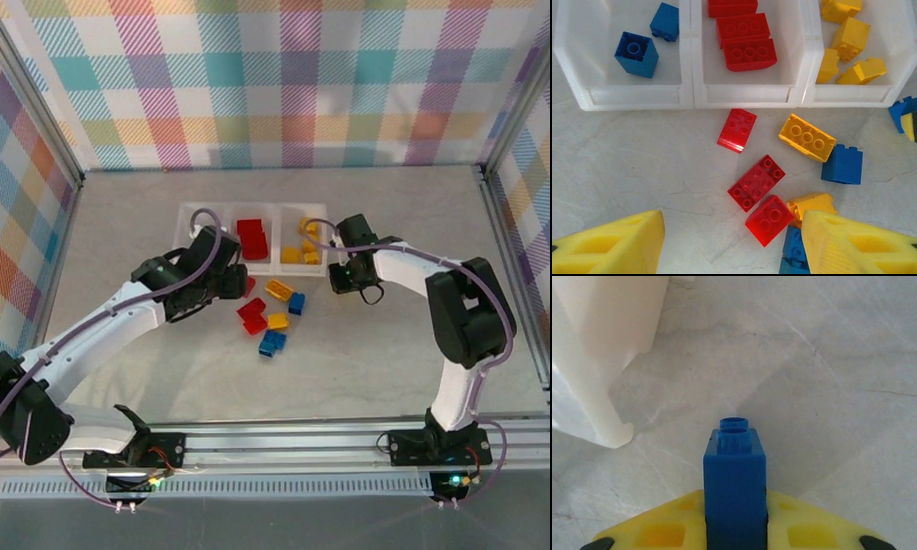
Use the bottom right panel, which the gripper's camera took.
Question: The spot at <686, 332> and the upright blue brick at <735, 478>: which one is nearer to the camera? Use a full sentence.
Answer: Looking at the spot at <686, 332> and the upright blue brick at <735, 478>, what sits nearer the lens is the upright blue brick at <735, 478>.

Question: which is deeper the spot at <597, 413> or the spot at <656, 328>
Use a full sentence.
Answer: Checking the spot at <597, 413> against the spot at <656, 328>, the farther from the camera turns out to be the spot at <656, 328>.

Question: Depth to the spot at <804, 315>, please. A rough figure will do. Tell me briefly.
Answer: The spot at <804, 315> is at a depth of 9 cm.

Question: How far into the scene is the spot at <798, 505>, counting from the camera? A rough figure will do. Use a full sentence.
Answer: Relative to the camera, the spot at <798, 505> sits at a depth of 8 cm.

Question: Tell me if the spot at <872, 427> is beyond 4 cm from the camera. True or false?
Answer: True

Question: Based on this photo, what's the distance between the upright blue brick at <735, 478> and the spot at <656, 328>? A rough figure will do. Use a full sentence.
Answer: A string stretched from the upright blue brick at <735, 478> to the spot at <656, 328> would measure 6 cm.

